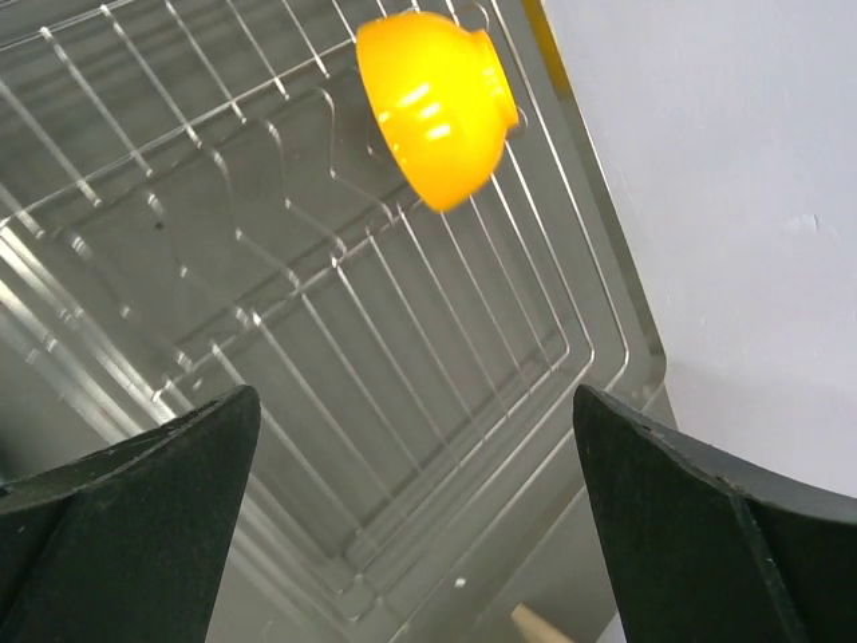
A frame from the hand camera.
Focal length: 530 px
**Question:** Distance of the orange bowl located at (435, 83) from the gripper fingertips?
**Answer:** It measures 0.181 m.

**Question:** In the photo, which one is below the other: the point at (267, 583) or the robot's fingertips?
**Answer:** In the photo, the point at (267, 583) is below the robot's fingertips.

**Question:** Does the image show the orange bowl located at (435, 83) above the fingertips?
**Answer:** Yes.

